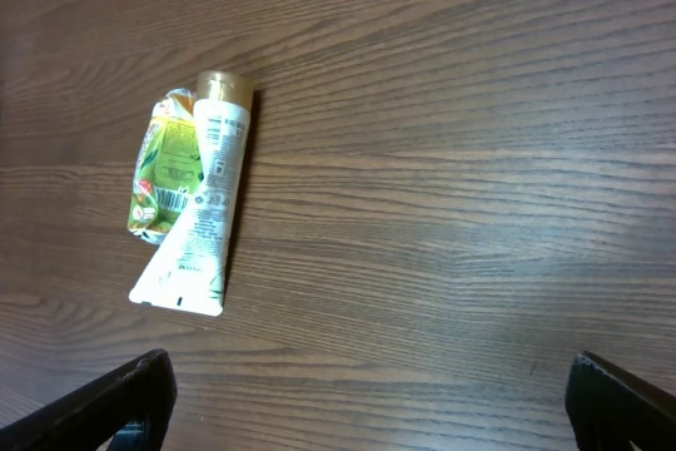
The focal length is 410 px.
Query: Compared with panning left, does panning the camera right carry less or more chance of the packet @ (167, 177) blocking the middle of the view?
A) more
B) less
Result: B
Query: Cutting away the image from the bottom up, is the packet @ (167, 177) gone before the gold cap @ (219, 85)?
A) no
B) yes
Result: B
